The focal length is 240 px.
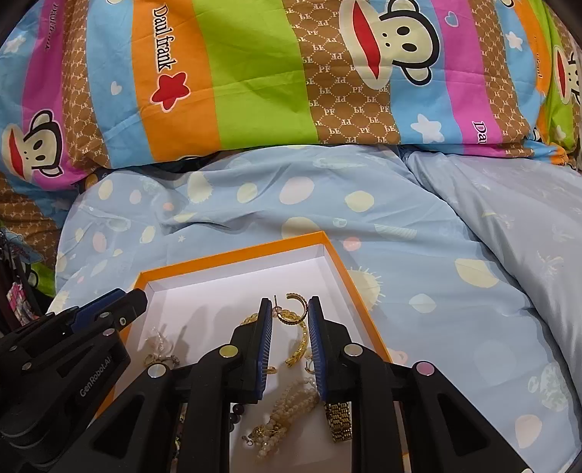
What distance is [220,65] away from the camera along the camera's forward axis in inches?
11.66

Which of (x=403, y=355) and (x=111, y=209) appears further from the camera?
(x=111, y=209)

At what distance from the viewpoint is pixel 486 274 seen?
0.563ft

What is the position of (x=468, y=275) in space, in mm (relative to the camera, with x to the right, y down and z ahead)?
(169, 35, 177)

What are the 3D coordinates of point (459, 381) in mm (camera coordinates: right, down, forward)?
(116, 97, 108)

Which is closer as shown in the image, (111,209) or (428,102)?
(428,102)

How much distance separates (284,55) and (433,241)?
0.33m

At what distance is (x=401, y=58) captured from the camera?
0.28m

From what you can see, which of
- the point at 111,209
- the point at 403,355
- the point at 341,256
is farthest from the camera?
the point at 111,209

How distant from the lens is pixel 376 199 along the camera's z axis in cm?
27.4

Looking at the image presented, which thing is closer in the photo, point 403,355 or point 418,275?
point 403,355

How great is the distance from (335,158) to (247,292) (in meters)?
0.21

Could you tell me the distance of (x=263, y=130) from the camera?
34.1cm

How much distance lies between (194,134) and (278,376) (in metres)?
0.35

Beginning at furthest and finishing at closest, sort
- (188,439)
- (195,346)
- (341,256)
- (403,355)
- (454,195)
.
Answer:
(454,195) → (341,256) → (195,346) → (403,355) → (188,439)

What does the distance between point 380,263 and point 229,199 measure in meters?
0.23

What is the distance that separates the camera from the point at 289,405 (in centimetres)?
12.3

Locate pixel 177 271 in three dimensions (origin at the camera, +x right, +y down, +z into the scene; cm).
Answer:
(-11.9, 3.6, 22.7)

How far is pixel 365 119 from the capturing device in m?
0.35

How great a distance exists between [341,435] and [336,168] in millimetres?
286

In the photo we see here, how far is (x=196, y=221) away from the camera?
0.958 ft

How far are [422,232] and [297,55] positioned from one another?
0.30 meters

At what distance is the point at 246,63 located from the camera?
0.963ft
